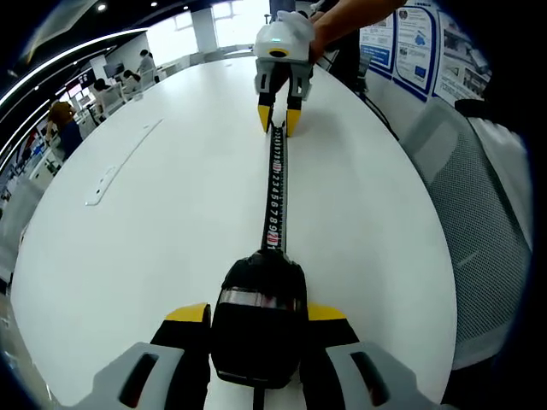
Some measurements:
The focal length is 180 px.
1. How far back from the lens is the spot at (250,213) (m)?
0.200m.
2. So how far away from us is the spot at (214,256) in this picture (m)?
0.173m.
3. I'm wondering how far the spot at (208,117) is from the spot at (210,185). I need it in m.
0.230m.
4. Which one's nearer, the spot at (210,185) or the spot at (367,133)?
The spot at (210,185).
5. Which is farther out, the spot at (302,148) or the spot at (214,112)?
The spot at (214,112).
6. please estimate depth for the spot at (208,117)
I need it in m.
0.354m.
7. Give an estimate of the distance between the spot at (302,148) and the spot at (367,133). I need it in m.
0.167m.
